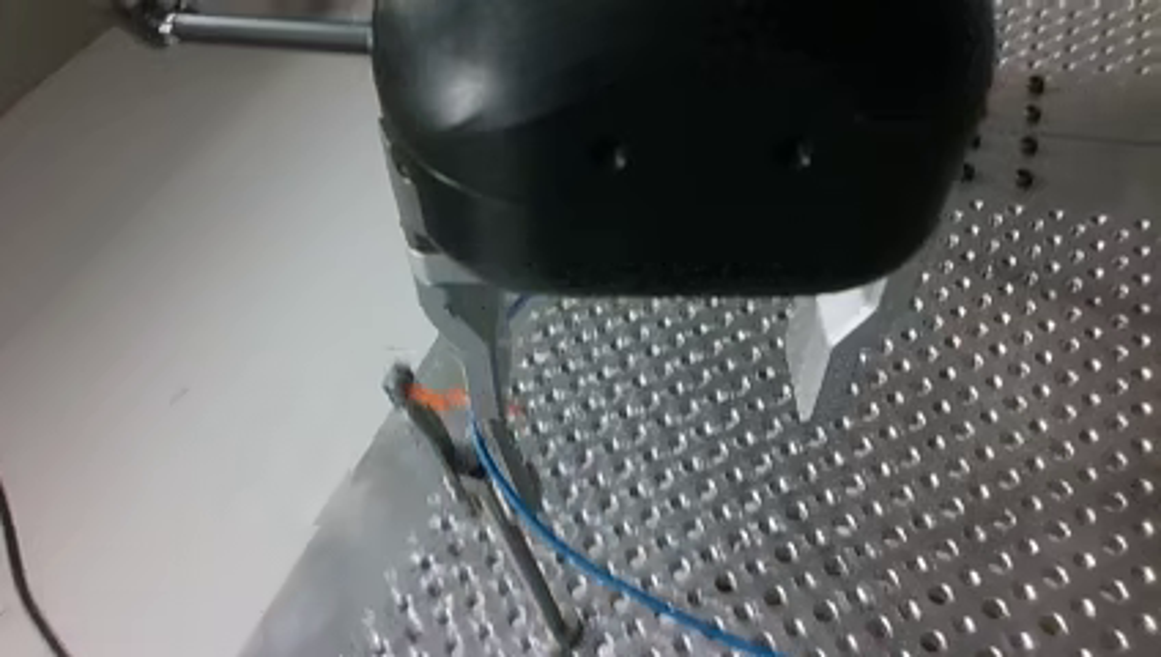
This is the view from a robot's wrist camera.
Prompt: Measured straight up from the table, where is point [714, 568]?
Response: 0.0 cm.

